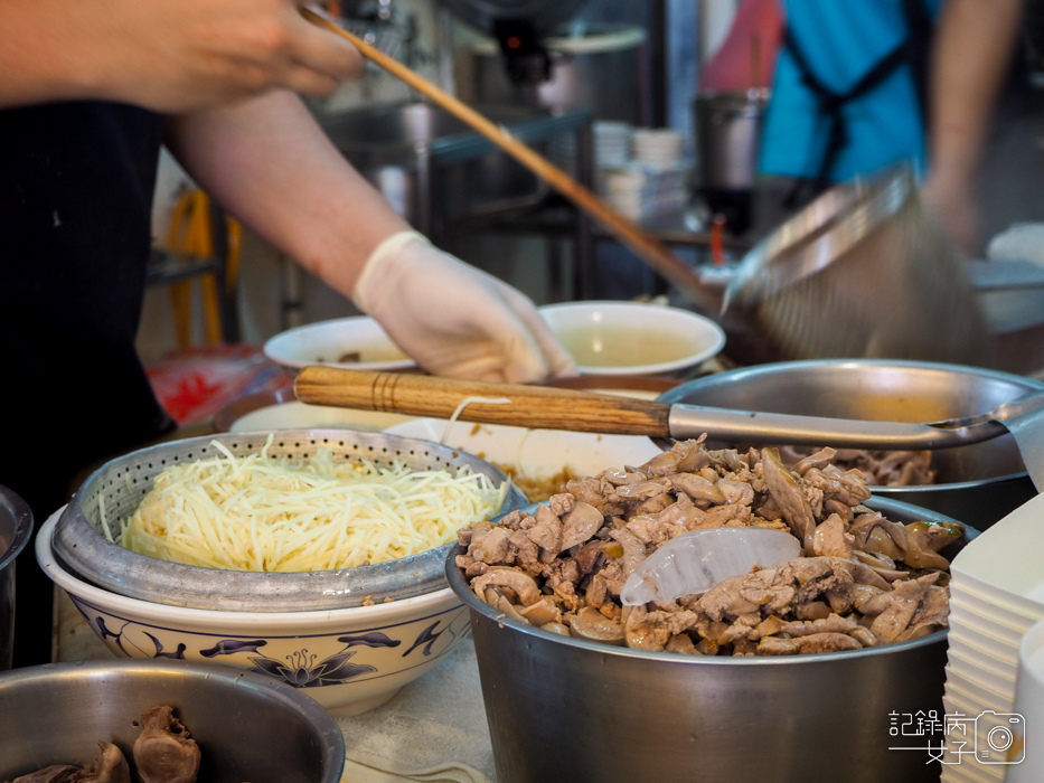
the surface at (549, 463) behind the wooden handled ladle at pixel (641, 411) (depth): 16 centimeters
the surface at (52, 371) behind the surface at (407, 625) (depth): 37 centimeters
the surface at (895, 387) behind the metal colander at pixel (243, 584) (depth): 18 centimeters
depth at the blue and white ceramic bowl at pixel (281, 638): 68 centimeters
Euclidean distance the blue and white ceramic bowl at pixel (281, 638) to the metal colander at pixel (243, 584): 3 centimeters
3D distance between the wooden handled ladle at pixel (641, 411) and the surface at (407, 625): 15 centimeters
